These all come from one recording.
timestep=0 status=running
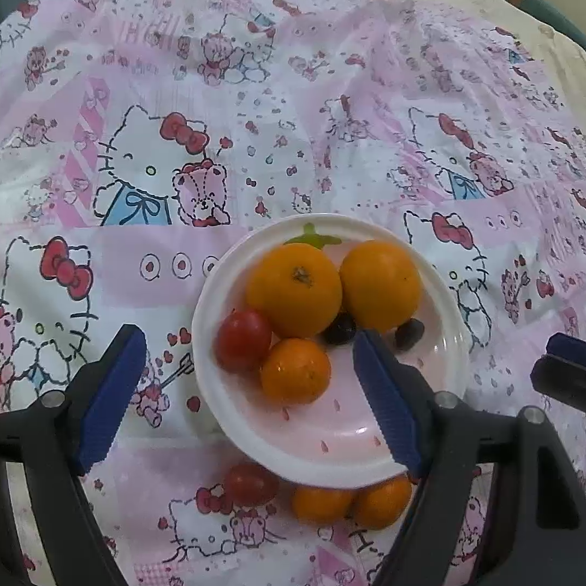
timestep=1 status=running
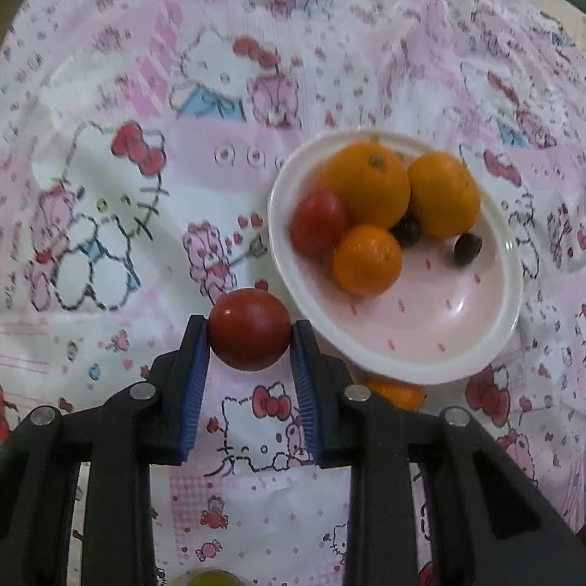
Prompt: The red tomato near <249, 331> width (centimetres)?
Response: 2.9 centimetres.

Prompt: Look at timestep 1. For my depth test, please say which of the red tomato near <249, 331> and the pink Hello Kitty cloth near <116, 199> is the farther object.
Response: The pink Hello Kitty cloth.

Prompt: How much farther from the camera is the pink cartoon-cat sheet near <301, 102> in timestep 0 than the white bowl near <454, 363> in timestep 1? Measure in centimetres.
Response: 16.1 centimetres.

